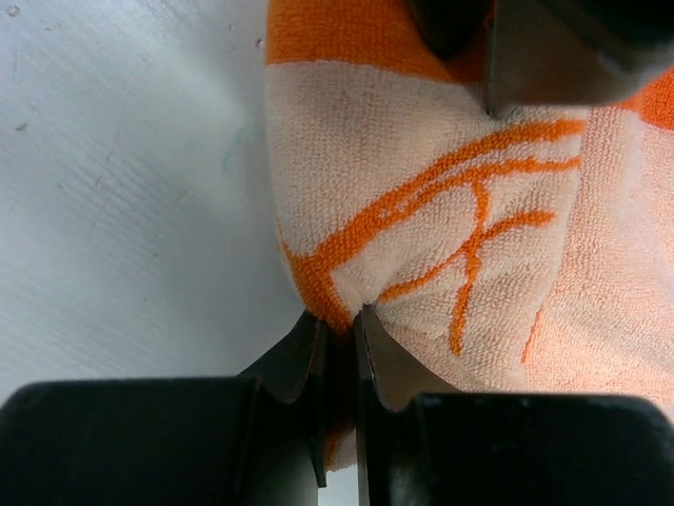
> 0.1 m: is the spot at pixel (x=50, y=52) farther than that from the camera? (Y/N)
Y.
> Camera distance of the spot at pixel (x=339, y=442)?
~0.117 m.
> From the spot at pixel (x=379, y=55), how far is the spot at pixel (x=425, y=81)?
~0.015 m.
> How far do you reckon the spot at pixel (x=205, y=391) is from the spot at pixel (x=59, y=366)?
~0.147 m.
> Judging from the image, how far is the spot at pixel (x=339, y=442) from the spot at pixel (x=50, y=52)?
~0.144 m.
